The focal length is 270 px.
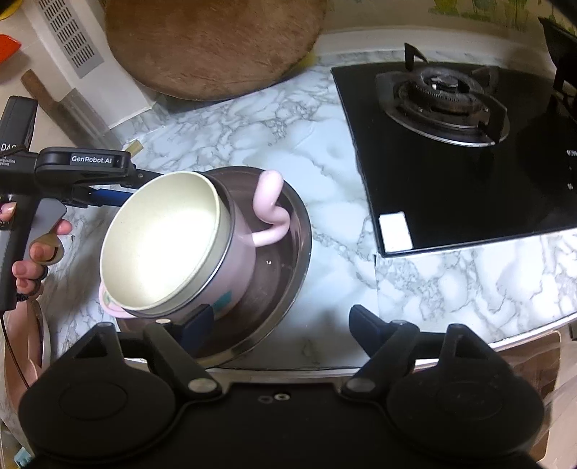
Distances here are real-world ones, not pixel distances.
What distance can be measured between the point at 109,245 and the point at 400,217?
259mm

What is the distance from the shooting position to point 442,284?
19.8 cm

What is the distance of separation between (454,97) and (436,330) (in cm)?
28.5

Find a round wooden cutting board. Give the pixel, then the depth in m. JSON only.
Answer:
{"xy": [216, 47], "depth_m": 0.367}

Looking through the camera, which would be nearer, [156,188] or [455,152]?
[156,188]

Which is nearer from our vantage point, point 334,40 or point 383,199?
point 383,199

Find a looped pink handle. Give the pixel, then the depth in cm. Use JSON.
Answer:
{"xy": [269, 209], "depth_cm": 18.3}

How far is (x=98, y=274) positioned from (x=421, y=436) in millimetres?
407

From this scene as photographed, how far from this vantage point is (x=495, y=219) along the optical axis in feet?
0.66

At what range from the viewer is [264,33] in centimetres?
35.4

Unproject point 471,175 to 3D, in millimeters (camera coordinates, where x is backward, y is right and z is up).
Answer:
(-234, 207, 76)

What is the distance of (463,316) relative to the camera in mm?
178

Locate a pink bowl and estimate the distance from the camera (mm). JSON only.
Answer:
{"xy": [162, 238], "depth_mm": 198}

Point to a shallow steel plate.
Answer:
[281, 274]

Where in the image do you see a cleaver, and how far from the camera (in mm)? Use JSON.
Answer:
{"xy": [72, 108], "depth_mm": 369}

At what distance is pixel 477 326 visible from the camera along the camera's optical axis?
0.17 meters

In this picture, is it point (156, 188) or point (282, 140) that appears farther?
point (282, 140)

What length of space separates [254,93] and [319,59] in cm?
17.8

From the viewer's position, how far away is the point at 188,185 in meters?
0.18

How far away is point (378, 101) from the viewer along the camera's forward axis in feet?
1.12

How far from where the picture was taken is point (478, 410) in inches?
1.52

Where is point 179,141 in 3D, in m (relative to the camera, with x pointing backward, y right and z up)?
(-0.438, -0.188, 0.189)

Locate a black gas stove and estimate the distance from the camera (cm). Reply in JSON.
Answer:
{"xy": [451, 94], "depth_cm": 25.6}
